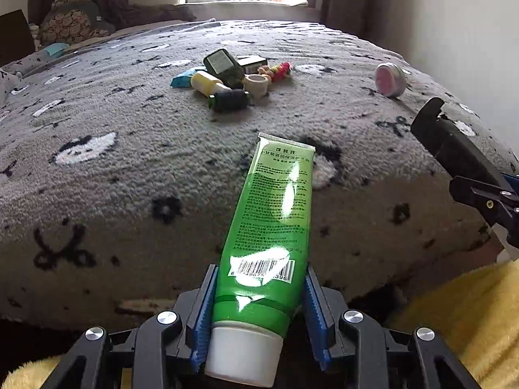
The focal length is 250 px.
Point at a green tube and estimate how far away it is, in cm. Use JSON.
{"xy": [274, 230], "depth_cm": 12.1}
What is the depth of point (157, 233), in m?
0.203
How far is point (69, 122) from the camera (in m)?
0.299
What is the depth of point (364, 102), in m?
0.348
